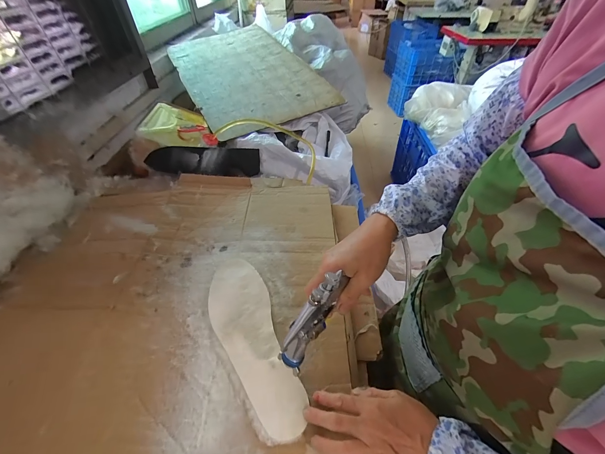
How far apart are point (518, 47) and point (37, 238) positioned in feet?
9.23

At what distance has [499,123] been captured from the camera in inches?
11.45

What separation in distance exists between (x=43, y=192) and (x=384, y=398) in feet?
2.47

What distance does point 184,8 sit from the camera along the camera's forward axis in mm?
1327

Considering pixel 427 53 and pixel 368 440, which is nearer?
pixel 368 440

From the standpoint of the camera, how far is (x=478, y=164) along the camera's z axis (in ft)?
1.10

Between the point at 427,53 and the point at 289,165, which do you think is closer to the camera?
the point at 289,165

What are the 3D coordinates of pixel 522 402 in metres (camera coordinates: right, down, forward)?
(0.156, 0.125, 0.189)

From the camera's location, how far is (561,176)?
0.582 ft

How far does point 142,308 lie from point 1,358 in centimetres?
18.9

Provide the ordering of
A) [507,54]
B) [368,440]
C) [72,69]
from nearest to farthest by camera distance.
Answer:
[368,440]
[72,69]
[507,54]

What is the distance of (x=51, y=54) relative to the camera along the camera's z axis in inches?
25.37

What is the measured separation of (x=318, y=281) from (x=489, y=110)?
0.887ft

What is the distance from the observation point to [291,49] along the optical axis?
45.75 inches

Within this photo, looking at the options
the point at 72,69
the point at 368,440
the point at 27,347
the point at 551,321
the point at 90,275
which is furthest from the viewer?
the point at 72,69

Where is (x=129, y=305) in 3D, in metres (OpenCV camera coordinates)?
(-0.290, 0.131, 0.447)

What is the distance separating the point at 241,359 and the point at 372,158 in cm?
195.4

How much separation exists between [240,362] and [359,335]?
0.646ft

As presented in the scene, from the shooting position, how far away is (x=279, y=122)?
89.3cm

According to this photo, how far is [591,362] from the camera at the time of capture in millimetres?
149

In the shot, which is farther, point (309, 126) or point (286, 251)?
point (309, 126)

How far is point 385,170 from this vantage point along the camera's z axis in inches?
82.20

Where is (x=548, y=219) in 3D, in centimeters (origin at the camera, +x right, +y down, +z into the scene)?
(16.1, -0.5, 17.5)
